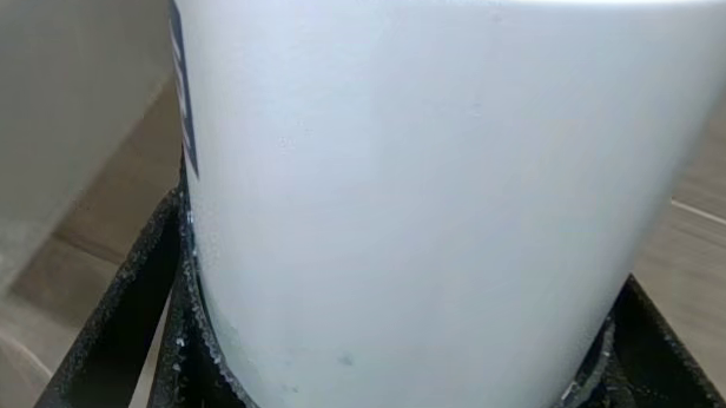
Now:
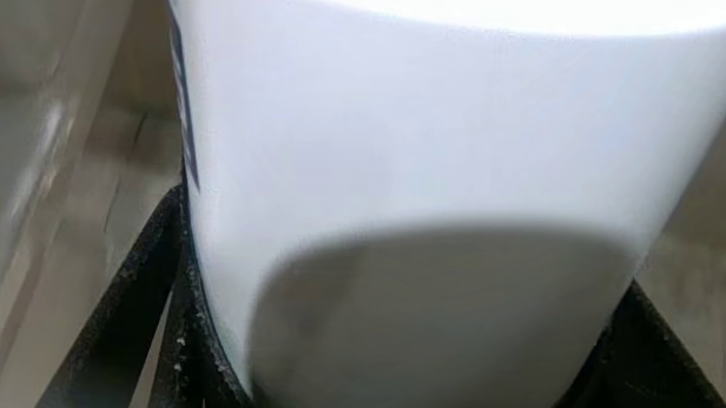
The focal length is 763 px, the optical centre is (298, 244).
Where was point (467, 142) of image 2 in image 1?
moved
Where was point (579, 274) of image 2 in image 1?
on the gripper
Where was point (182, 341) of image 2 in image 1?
on the gripper
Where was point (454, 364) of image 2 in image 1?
on the gripper
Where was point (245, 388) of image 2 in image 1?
on the gripper
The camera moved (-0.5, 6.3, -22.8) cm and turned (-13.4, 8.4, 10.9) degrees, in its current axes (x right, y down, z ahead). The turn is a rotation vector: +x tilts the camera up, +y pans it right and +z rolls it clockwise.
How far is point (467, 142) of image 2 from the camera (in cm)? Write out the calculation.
Match in image 1: it moved, so can't triangulate
Depth by eye: about 5.2 cm
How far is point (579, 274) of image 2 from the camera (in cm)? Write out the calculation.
Match in image 1: it moves with the camera, so can't triangulate
Depth by eye: about 6.3 cm
